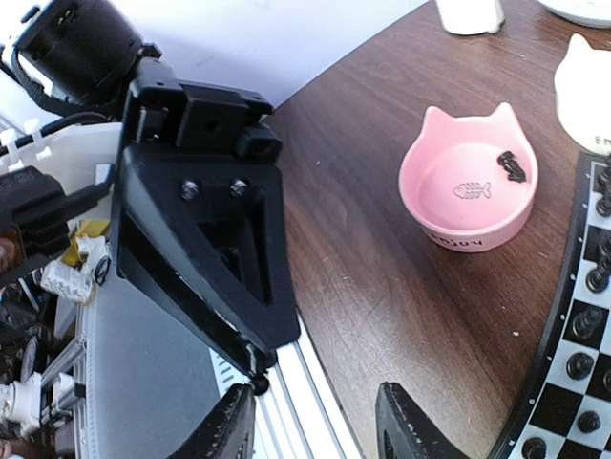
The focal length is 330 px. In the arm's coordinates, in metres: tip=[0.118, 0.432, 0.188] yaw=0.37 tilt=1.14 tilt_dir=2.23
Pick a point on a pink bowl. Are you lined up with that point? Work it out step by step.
Pink bowl: at (454, 188)
Spot straight below the gripper: (435, 411)
Error right in the picture ~ 0.061 m
Error up in the picture ~ 0.187 m
Picture right, in the arm's axes = (cos(yaw), sin(yaw)) = (cos(0.37), sin(0.37)) = (0.932, 0.362)
Picture up, in the arm's axes = (-sin(yaw), cos(yaw)) = (-0.362, 0.932)
Move = error right * picture right + error up * picture up = 0.061 * (0.932, 0.362) + 0.187 * (-0.362, 0.932) = (-0.011, 0.196) m
Goal = tip + move = (0.118, 0.432) + (-0.011, 0.196) = (0.107, 0.628) m
Length of the move = sqrt((-0.011)**2 + 0.196**2) = 0.196 m
Lined up (within 0.02 m)? 0.196 >= 0.02, so no
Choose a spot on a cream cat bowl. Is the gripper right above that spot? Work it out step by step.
Cream cat bowl: at (576, 104)
Spot straight below the gripper: (435, 411)
Error right in the picture ~ 0.214 m
Error up in the picture ~ 0.215 m
Picture right, in the arm's axes = (cos(yaw), sin(yaw)) = (cos(0.37), sin(0.37)) = (0.932, 0.362)
Picture up, in the arm's axes = (-sin(yaw), cos(yaw)) = (-0.362, 0.932)
Move = error right * picture right + error up * picture up = 0.214 * (0.932, 0.362) + 0.215 * (-0.362, 0.932) = (0.122, 0.278) m
Goal = tip + move = (0.118, 0.432) + (0.122, 0.278) = (0.240, 0.710) m
Length of the move = sqrt(0.122**2 + 0.278**2) = 0.304 m
Lined up (within 0.02 m)? 0.304 >= 0.02, so no
